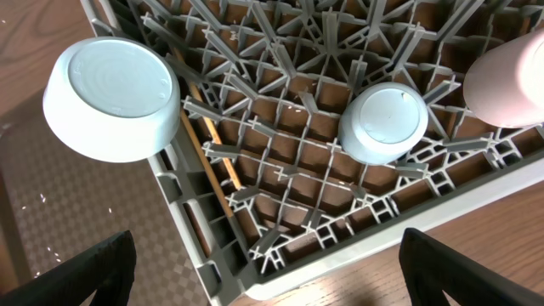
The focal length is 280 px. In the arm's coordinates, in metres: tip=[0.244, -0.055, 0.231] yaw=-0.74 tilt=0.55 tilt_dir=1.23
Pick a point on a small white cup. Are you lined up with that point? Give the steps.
Small white cup: at (384, 119)
Where the gripper would land: (317, 196)
Gap right in the picture ≈ 0.059 m
Gap up in the picture ≈ 0.069 m
Picture right, in the arm's axes = (cos(yaw), sin(yaw)) = (cos(-0.74), sin(-0.74)) = (0.738, -0.674)
Picture up, in the arm's axes = (-sin(yaw), cos(yaw)) = (0.674, 0.738)
Move = gap right × picture right + gap up × picture up = 0.059 × (0.738, -0.674) + 0.069 × (0.674, 0.738) = (0.090, 0.011) m
Goal = tip + move = (0.244, -0.055) + (0.090, 0.011) = (0.334, -0.044) m
Distance to move = √(0.090² + 0.011²) = 0.091 m
Lined up (within 0.02 m)? 0.091 ≥ 0.02, so no
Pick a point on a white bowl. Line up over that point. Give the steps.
White bowl: at (112, 93)
Where the gripper would land: (317, 196)
Gap right in the picture ≈ -0.157 m
Gap up in the picture ≈ 0.091 m
Picture right, in the arm's axes = (cos(yaw), sin(yaw)) = (cos(-0.74), sin(-0.74)) = (0.738, -0.674)
Picture up, in the arm's axes = (-sin(yaw), cos(yaw)) = (0.674, 0.738)
Move = gap right × picture right + gap up × picture up = -0.157 × (0.738, -0.674) + 0.091 × (0.674, 0.738) = (-0.055, 0.173) m
Goal = tip + move = (0.244, -0.055) + (-0.055, 0.173) = (0.189, 0.118) m
Distance to move = √((-0.055)² + 0.173²) = 0.182 m
Lined up before the move (within 0.02 m)? 0.182 ≥ 0.02, so no
